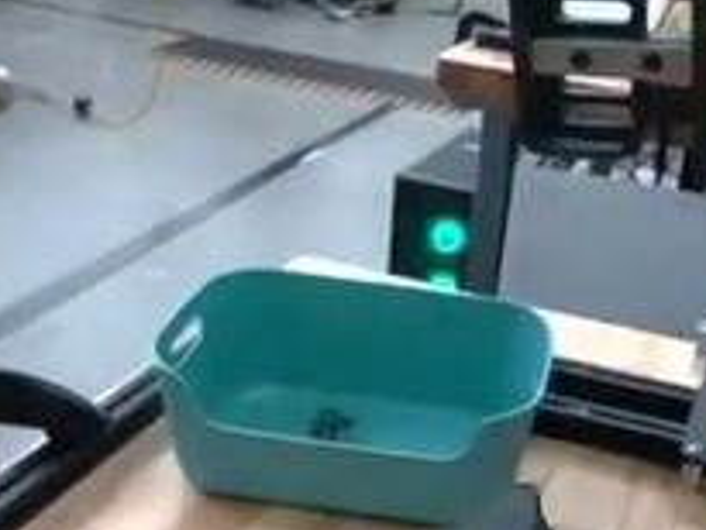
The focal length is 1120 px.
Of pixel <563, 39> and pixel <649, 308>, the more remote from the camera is pixel <649, 308>.
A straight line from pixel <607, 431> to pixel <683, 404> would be 6 cm long.
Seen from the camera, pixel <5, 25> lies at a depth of 532 cm.
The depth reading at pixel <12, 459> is 63 cm.
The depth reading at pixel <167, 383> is 59 cm.
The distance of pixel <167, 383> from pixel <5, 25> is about 503 cm.
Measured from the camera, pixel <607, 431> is 67 cm away.
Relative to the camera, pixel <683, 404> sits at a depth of 69 cm.
